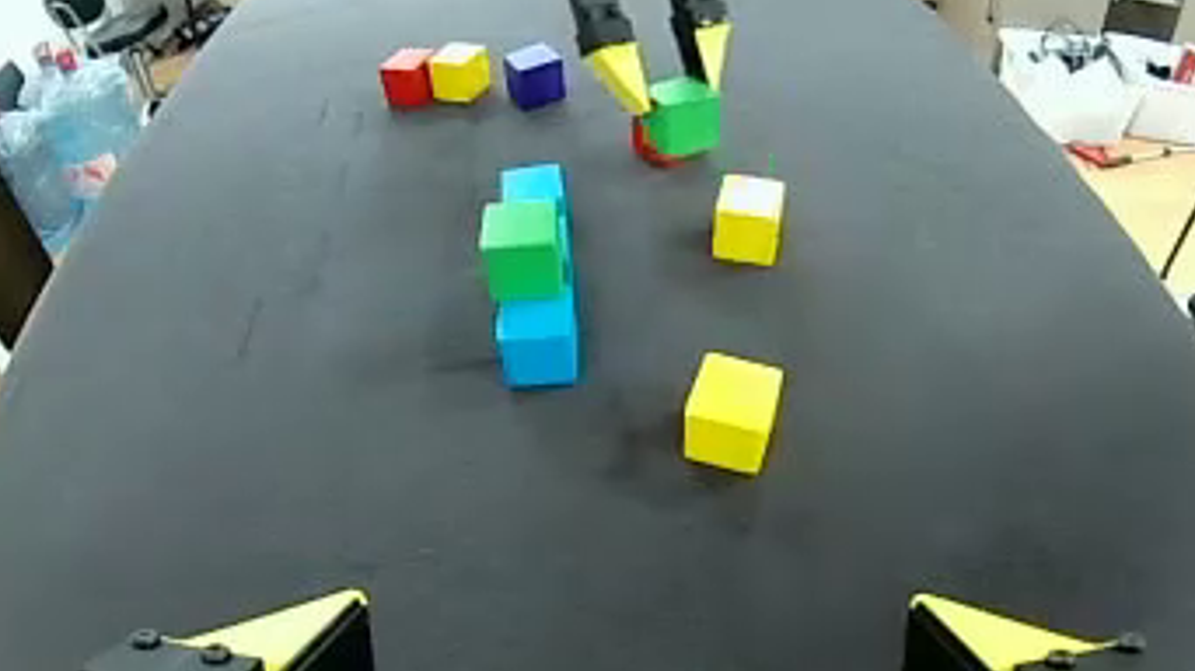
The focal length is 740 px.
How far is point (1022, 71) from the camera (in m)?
1.698
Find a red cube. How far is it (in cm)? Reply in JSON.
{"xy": [410, 68], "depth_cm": 45.9}
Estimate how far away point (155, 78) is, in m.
2.205
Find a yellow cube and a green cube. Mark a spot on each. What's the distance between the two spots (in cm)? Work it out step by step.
Yellow cube: at (735, 393), depth ≈ 27.0 cm
Green cube: at (518, 242), depth ≈ 28.5 cm
Offset in the image plane ≈ 10.1 cm
Depth offset = 28.5 − 27.0 = 1.5 cm
Distance = √(offset in the image plane² + depth offset²) = √(10.1² + 1.5²) = 10.2 cm
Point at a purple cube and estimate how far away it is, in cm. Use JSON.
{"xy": [536, 68], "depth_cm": 44.7}
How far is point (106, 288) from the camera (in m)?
0.370
